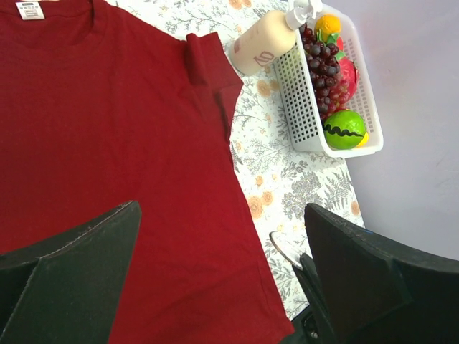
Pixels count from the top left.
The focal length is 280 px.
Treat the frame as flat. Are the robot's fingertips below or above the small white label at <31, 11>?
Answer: below
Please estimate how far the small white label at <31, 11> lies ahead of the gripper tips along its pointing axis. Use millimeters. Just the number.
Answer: 315
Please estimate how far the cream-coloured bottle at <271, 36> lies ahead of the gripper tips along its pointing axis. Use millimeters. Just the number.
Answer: 420
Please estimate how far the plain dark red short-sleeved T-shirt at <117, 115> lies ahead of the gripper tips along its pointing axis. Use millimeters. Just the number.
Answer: 245
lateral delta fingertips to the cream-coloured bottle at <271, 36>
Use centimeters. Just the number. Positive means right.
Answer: 8
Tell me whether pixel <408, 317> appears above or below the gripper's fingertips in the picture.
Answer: below
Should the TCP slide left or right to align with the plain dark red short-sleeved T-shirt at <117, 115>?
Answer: left
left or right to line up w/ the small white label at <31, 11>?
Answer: left
